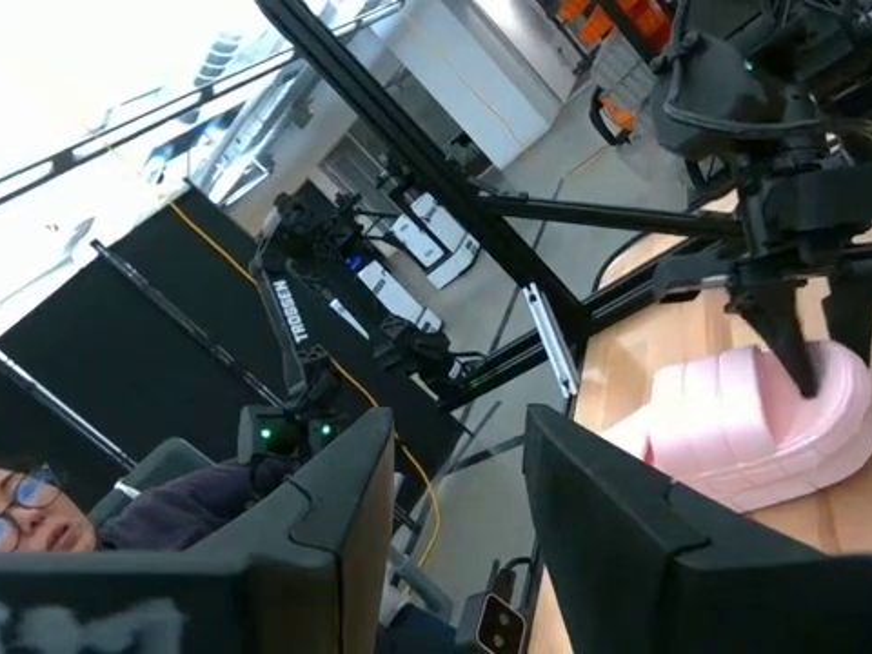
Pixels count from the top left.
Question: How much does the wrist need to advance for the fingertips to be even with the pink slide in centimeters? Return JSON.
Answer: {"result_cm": 20.9}

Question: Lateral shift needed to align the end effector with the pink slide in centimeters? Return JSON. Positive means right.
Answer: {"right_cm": 20.2}

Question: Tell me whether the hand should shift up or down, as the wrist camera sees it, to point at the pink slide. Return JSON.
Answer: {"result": "down"}

